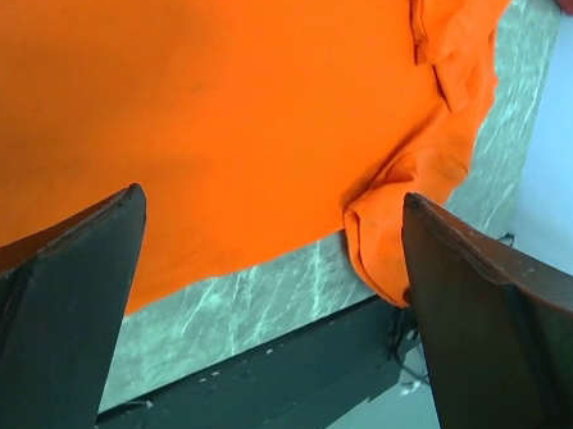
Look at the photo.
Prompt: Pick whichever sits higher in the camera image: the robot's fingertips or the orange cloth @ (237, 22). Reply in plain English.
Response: The orange cloth @ (237, 22) is higher in the camera image.

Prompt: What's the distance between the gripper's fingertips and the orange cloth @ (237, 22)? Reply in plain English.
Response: Straight-line range from the fingertips to the orange cloth @ (237, 22): 5.8 inches.

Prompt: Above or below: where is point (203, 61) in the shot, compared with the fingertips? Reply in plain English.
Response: In the shot, point (203, 61) is above the fingertips.

